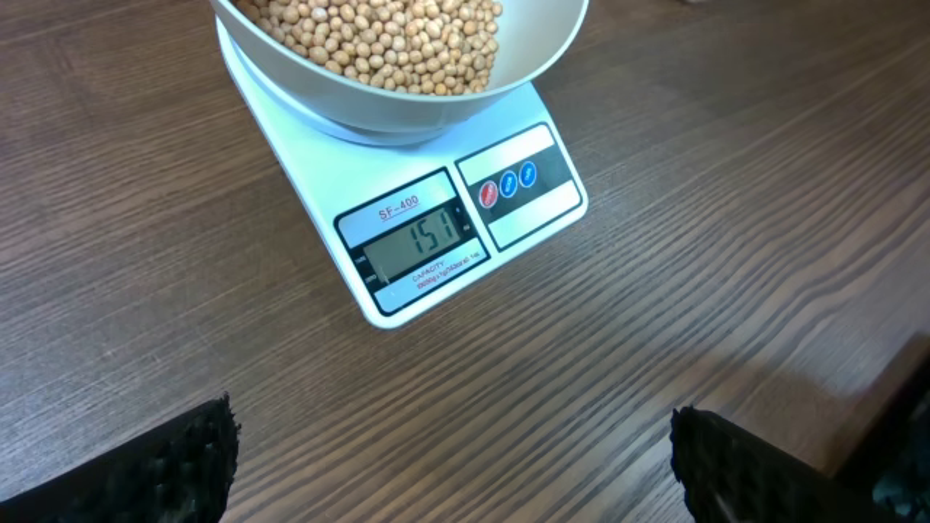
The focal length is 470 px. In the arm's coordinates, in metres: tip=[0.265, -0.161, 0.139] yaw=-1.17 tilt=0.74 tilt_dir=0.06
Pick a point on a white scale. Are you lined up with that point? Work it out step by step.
White scale: pixel (430, 209)
Where the gripper would land if lowered straight down: (372, 395)
Gap right in the picture: about 0.023 m
Gap up in the picture: about 0.095 m
Picture right, in the arm's axes = (cos(yaw), sin(yaw)) = (cos(-1.17), sin(-1.17)) = (0.390, -0.921)
Picture up, in the arm's axes = (-sin(yaw), cos(yaw)) = (0.921, 0.390)
Move = gap right * picture right + gap up * picture up = 0.023 * (0.390, -0.921) + 0.095 * (0.921, 0.390) = (0.096, 0.016) m
New position = tip + move = (0.265, -0.161) + (0.096, 0.016) = (0.361, -0.145) m
Length of the move = sqrt(0.096^2 + 0.016^2) = 0.097 m
Lined up (within 0.02 m)? 0.097 >= 0.02, so no
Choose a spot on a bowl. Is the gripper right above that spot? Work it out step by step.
Bowl: pixel (538, 22)
Where the gripper would land if lowered straight down: (372, 395)
Gap right in the picture: about 0.060 m
Gap up in the picture: about 0.177 m
Picture right, in the arm's axes = (cos(yaw), sin(yaw)) = (cos(-1.17), sin(-1.17)) = (0.390, -0.921)
Picture up, in the arm's axes = (-sin(yaw), cos(yaw)) = (0.921, 0.390)
Move = gap right * picture right + gap up * picture up = 0.060 * (0.390, -0.921) + 0.177 * (0.921, 0.390) = (0.186, 0.014) m
New position = tip + move = (0.265, -0.161) + (0.186, 0.014) = (0.451, -0.147) m
Length of the move = sqrt(0.186^2 + 0.014^2) = 0.187 m
Lined up (within 0.02 m)? 0.187 >= 0.02, so no
